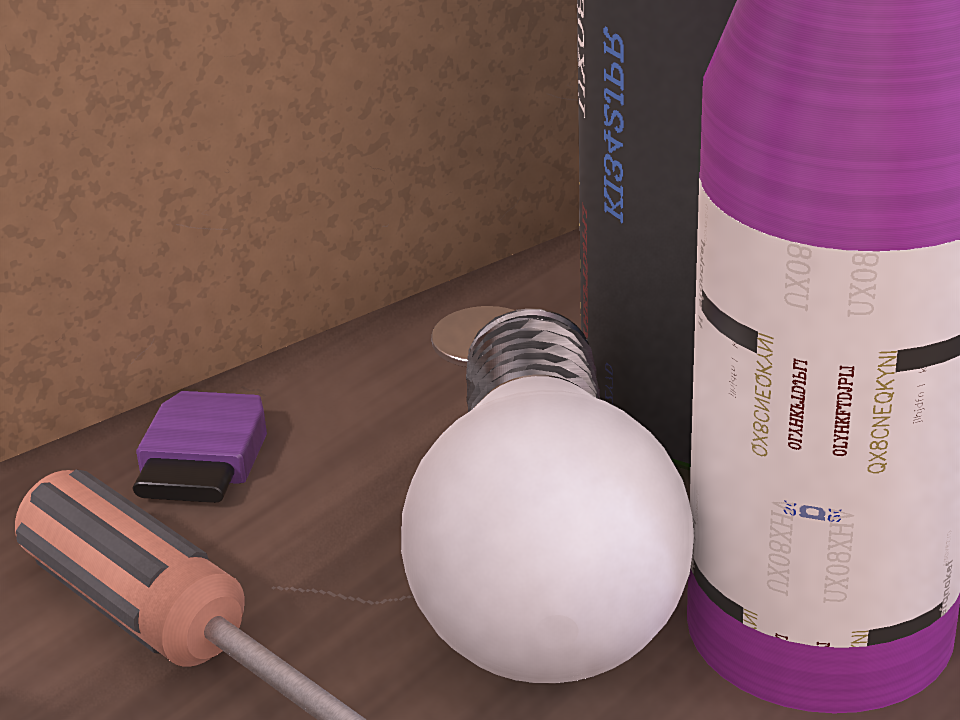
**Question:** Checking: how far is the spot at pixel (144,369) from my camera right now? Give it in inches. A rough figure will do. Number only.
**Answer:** 15

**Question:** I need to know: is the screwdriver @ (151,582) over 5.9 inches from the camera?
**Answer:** yes

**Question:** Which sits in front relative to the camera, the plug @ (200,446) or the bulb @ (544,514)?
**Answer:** bulb

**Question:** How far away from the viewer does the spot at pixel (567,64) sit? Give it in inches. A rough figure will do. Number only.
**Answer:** 17

